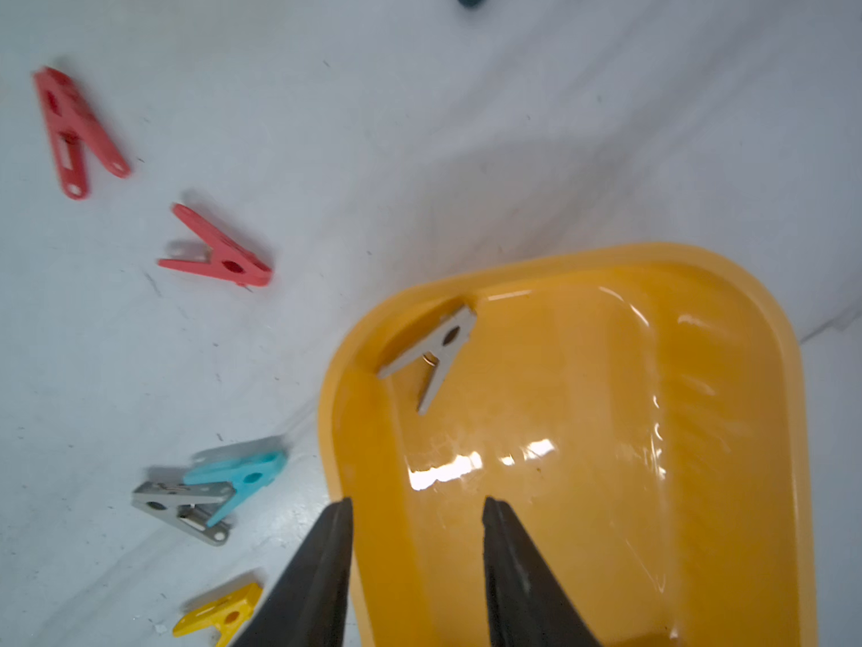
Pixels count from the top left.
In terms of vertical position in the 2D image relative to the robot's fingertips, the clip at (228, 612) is further down.
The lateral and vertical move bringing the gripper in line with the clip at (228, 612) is 108 mm left and 152 mm down.
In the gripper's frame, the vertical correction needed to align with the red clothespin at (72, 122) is 79 mm up.
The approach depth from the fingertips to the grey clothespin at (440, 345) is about 88 mm.
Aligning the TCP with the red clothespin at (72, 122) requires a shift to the left.
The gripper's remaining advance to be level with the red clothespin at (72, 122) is 135 mm.
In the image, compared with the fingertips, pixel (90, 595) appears lower.
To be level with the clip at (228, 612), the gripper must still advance 57 mm.
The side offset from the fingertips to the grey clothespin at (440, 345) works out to 9 mm right.
